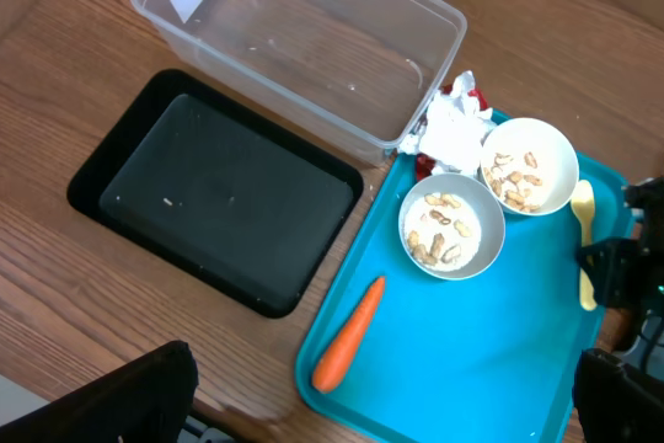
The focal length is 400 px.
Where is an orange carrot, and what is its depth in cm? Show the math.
Pixel: (333, 364)
Opposite edges: (319, 391), (383, 277)
Apparent size = √((383 − 319)² + (391 − 277)²) = 131 px
Actual size ≈ 13.6 cm
Depth = focal length × actual size / apparent size = 400 × 13.6 / 131 = 41.5 cm
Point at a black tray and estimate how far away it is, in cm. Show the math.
Pixel: (203, 182)
Opposite edges: (111, 130), (326, 251)
Apparent size = √((326 − 111)² + (251 − 130)²) = 247 px
Actual size ≈ 27.2 cm
Depth = focal length × actual size / apparent size = 400 × 27.2 / 247 = 44.0 cm
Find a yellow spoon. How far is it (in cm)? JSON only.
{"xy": [583, 198], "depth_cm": 49.6}
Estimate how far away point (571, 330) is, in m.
0.479
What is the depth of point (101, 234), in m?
0.441
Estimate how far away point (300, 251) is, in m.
0.461
